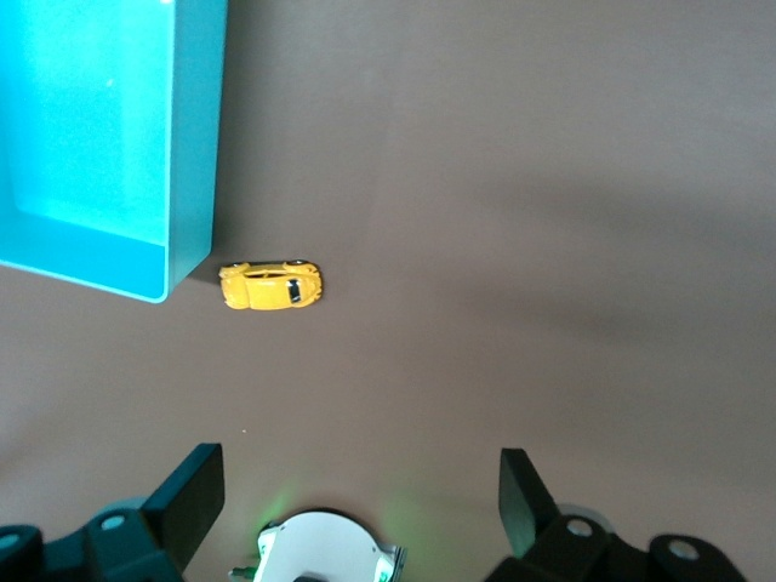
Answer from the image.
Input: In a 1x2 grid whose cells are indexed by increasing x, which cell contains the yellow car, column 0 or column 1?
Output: column 0
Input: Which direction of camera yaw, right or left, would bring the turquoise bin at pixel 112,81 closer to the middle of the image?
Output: left
